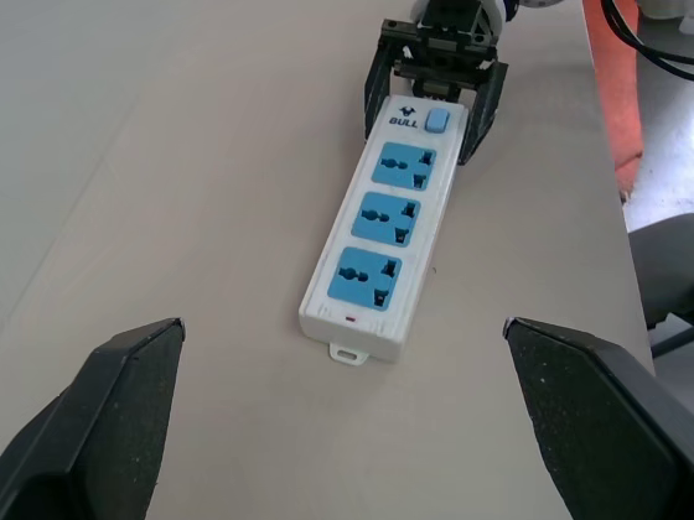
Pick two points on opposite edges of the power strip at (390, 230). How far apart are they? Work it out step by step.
Physical size ≈ 5.7 cm
Opposite edges: (338, 214), (434, 244)
Size in pixels = √((434 − 338)² + (244 − 214)²) = 101 px
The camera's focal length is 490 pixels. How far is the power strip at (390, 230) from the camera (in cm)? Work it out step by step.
Depth = focal length × physical size ÷ size in pixels = 490 × 5.7 ÷ 101 = 27.7 cm
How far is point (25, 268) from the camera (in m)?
0.341
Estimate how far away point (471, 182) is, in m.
0.324
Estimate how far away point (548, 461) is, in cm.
8.7
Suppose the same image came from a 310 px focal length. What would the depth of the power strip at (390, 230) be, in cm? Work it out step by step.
Depth = focal length × physical size ÷ size in pixels = 310 × 5.7 ÷ 101 = 17.5 cm
